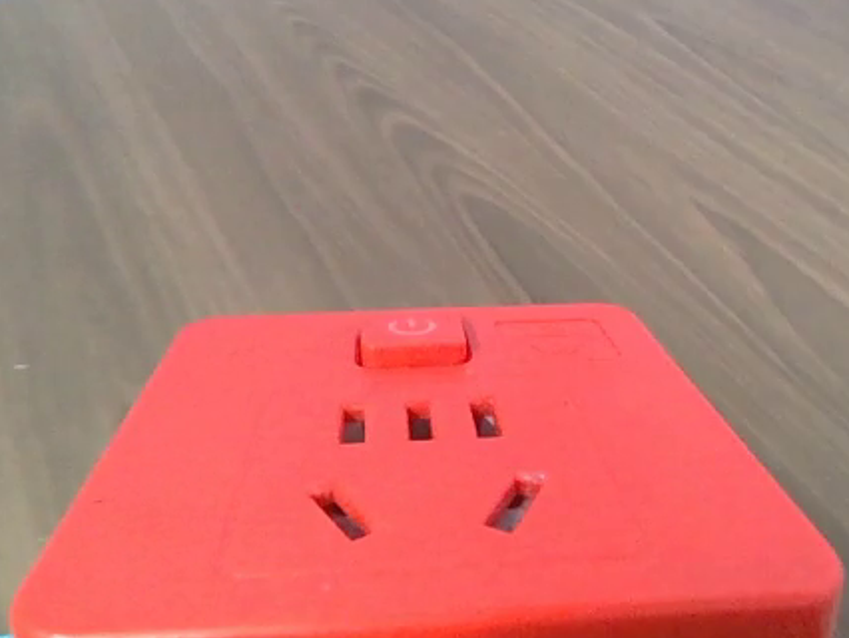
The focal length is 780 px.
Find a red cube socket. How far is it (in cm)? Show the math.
Pixel: (439, 569)
Opposite edges: (32, 569), (840, 569)
Size in pixels = 840 − 32 = 808 px
Physical size ≈ 5.7 cm
Depth = focal length × physical size ÷ size in pixels = 780 × 5.7 ÷ 808 = 5.5 cm
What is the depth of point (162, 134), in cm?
33.4
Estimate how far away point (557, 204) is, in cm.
29.6
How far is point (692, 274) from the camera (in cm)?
26.9
